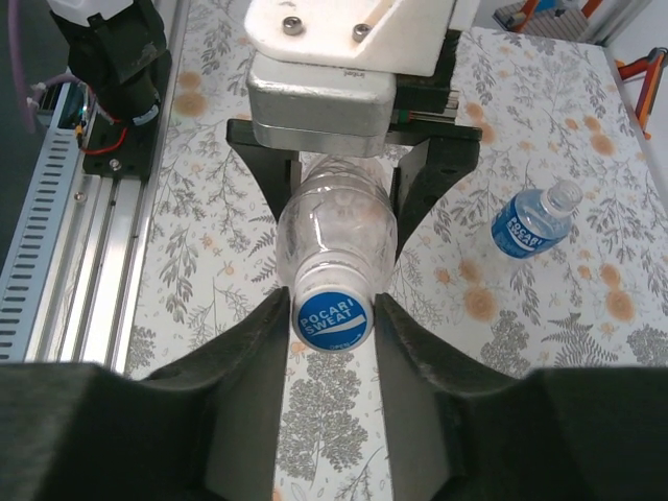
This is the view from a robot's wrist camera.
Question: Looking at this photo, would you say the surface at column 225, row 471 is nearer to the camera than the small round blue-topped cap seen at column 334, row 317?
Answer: Yes

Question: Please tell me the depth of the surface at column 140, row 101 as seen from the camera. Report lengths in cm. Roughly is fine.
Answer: Looks like 46 centimetres.

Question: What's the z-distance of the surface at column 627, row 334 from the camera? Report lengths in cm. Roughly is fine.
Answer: That's 50 centimetres.

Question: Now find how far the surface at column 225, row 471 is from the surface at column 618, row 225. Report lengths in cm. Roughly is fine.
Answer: It comes to 66 centimetres.

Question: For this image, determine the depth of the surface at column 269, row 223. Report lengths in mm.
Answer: Maybe 477 millimetres.

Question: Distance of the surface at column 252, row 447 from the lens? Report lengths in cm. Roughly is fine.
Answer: Approximately 9 centimetres.

